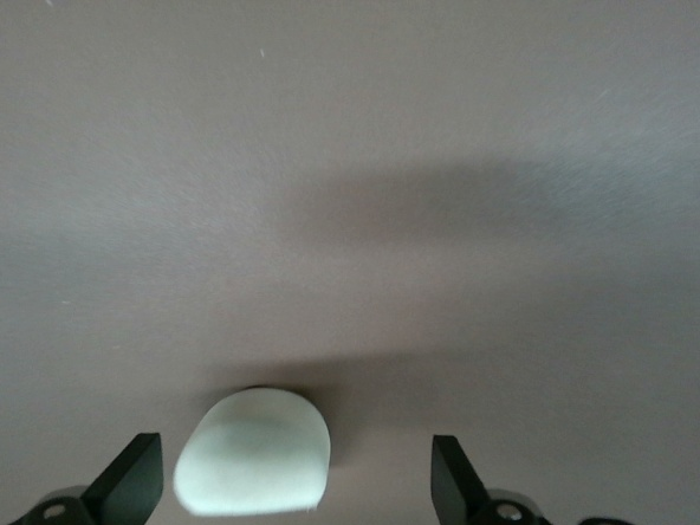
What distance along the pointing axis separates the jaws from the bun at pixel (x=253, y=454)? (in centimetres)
0.8 cm

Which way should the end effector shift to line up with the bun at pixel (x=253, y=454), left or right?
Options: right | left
left

